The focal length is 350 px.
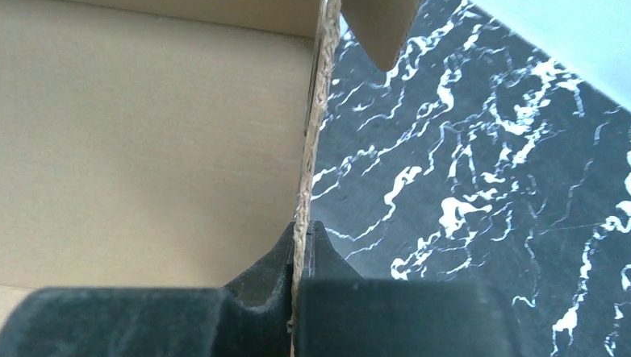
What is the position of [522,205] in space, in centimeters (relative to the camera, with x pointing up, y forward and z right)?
(-2.6, 32.7, 19.8)

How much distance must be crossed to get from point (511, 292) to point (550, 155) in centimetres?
16.8

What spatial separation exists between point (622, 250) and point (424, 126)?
221mm

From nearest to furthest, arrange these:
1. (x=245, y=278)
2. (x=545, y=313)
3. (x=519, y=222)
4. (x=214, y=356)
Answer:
(x=214, y=356), (x=245, y=278), (x=545, y=313), (x=519, y=222)

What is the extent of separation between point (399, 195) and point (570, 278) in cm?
16.8

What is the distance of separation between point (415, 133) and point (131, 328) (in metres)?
0.341

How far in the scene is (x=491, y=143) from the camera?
0.357 m

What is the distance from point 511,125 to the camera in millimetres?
375

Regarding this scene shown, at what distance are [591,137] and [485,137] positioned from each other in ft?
0.451

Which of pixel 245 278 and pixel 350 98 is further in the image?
pixel 350 98

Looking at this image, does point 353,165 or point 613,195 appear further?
point 613,195

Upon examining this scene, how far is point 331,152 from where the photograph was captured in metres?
0.320

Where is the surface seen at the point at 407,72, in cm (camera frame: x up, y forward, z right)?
(11.6, 38.5, 10.2)

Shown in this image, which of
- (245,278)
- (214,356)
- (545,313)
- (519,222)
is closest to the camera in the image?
(214,356)

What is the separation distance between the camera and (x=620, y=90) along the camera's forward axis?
0.419m

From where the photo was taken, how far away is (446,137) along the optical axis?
35.1cm

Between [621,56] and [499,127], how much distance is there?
0.614 feet

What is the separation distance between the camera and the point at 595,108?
41.1cm

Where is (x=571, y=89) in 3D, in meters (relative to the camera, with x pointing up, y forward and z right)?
(0.108, 0.419, 0.313)

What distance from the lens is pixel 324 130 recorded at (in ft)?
1.085

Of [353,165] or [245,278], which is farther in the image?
[353,165]

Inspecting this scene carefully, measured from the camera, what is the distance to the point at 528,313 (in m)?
0.278

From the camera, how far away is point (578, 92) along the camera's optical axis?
1.375 feet
